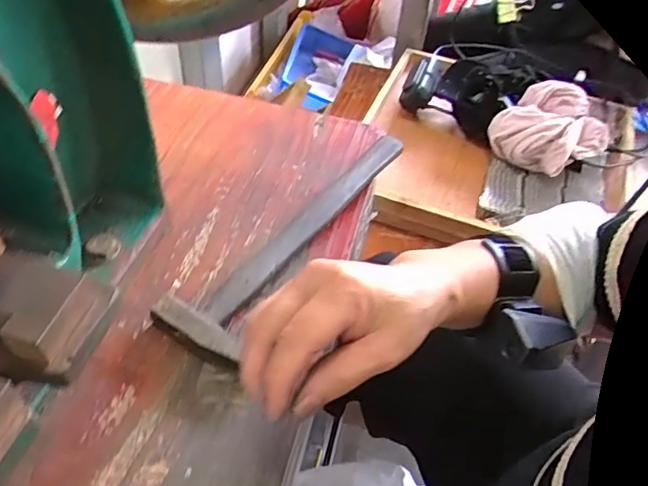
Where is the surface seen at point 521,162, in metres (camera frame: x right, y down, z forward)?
(0.284, -0.116, 0.781)

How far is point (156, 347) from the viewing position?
366mm

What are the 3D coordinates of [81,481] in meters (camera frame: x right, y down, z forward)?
(-0.136, 0.134, 0.305)

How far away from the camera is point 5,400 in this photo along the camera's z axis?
23.6 cm

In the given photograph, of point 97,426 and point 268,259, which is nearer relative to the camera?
point 97,426

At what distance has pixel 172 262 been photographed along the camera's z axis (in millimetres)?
418

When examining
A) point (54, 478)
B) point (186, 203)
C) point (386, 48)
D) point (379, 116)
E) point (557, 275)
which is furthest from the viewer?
point (386, 48)

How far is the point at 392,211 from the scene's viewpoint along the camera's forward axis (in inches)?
29.25

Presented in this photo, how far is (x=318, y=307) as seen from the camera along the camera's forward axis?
26.7 cm

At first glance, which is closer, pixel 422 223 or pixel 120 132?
pixel 120 132

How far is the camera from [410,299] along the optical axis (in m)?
0.286

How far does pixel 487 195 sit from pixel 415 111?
0.750 feet

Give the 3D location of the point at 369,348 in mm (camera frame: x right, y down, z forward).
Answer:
(23, 54, 278)

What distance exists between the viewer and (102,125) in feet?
1.261

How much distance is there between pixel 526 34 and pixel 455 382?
32.84 inches

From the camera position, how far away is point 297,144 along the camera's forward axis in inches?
20.59

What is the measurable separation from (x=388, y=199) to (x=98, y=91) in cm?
43.8

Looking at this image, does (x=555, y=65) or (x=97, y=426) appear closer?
(x=97, y=426)

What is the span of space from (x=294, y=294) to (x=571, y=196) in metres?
0.626

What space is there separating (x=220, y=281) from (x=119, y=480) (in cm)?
14.8

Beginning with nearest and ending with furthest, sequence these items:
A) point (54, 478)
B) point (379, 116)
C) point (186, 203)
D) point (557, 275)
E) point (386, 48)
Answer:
point (54, 478) → point (557, 275) → point (186, 203) → point (379, 116) → point (386, 48)

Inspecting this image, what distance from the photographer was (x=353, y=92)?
1007 millimetres

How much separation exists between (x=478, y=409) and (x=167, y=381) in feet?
1.267
